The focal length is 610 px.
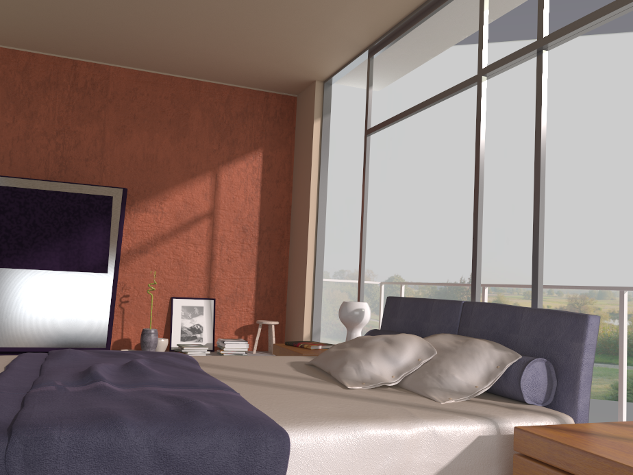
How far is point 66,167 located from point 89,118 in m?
0.55

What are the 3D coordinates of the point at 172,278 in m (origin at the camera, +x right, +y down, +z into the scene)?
(-1.49, 0.43, 6.30)

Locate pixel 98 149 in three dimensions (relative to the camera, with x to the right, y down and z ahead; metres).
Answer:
(-2.19, -0.88, 6.11)

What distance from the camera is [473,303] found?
3084mm

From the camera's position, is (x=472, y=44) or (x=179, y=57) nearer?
(x=179, y=57)

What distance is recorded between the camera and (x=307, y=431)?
1862mm

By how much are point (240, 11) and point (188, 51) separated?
1.07 m

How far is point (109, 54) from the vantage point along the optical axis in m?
5.94

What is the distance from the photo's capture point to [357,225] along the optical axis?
23.6m

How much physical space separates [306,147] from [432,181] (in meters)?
17.0

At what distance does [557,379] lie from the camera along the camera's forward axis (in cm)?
246

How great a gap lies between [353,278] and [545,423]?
70.0ft

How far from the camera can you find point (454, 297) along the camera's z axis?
22.3m

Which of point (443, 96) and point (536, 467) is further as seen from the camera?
point (443, 96)

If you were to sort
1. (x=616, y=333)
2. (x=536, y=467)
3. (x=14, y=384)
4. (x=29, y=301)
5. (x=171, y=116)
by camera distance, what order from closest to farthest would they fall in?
(x=536, y=467) → (x=14, y=384) → (x=29, y=301) → (x=171, y=116) → (x=616, y=333)

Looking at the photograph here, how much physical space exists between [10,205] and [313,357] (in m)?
3.38

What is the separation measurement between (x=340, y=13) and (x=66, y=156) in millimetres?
3063

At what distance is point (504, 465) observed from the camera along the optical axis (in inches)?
82.4

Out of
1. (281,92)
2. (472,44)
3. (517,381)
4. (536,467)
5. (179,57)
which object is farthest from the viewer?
(472,44)

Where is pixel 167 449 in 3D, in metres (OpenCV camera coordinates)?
(-0.40, 0.58, 1.64)

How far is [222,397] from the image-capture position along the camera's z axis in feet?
7.08

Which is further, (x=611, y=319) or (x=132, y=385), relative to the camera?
(x=611, y=319)

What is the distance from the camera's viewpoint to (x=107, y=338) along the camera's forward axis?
18.3ft
